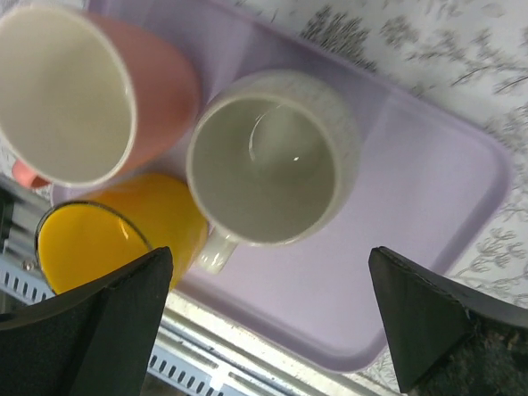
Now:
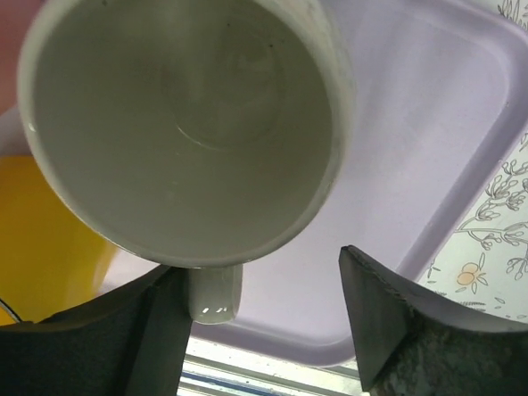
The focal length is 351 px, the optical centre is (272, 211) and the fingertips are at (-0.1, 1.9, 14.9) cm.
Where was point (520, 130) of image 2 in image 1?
[497, 206]
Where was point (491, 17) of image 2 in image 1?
[473, 128]
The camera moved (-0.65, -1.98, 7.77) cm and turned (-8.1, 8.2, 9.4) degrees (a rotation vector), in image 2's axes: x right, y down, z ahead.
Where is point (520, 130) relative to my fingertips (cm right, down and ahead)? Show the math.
Same point in image 1: (497, 206)
Lens distortion: small
Corrected for the turn = (497, 206) rotated by (8.1, -8.2, -9.4) degrees = (428, 127)
Parallax in x = 428 − 520 = -92 px
Pixels from centre = 428 − 272 = 156 px
Depth = (focal length × move right − pixels from centre × move ahead) ÷ parallax = (351 × (-0.65) − 156 × 7.77) ÷ (-92) = (-228.15 − 1212.12) ÷ (-92) = -1440.27 ÷ (-92) = 15.7 cm
Right of the camera ≈ 11.3 cm
Down from the camera ≈ -3.7 cm
From the fingertips = (right, down, depth) − fingertips = (11.3, -3.7, 15.7) − (-0.1, 1.9, 14.9) = (11.4, -5.6, 0.8) cm
Would closing now pinch that exact spot? no
